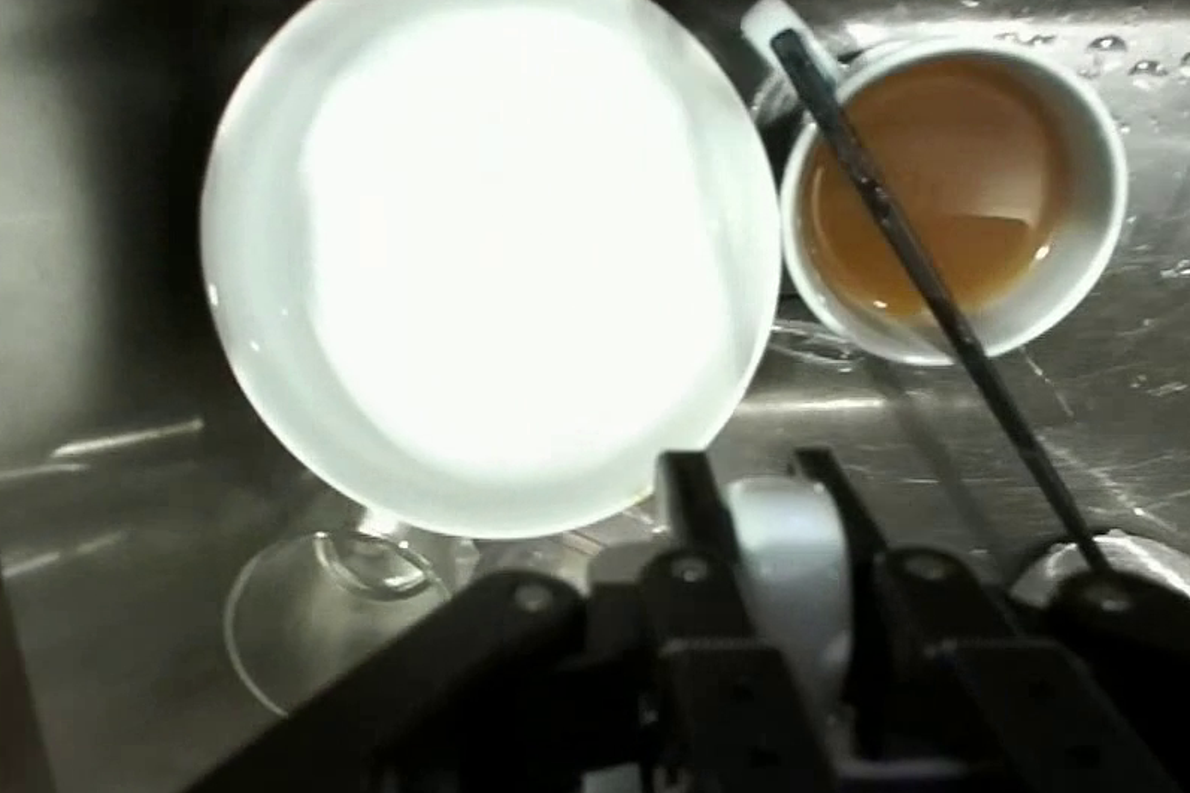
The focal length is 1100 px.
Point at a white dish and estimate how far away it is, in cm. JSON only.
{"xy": [487, 208], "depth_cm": 30.2}
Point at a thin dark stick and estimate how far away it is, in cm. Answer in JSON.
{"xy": [807, 76], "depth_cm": 27.8}
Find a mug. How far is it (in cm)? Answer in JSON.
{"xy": [1032, 305], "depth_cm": 30.4}
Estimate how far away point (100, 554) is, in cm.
30.0
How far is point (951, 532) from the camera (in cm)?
40.7
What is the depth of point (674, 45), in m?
0.284
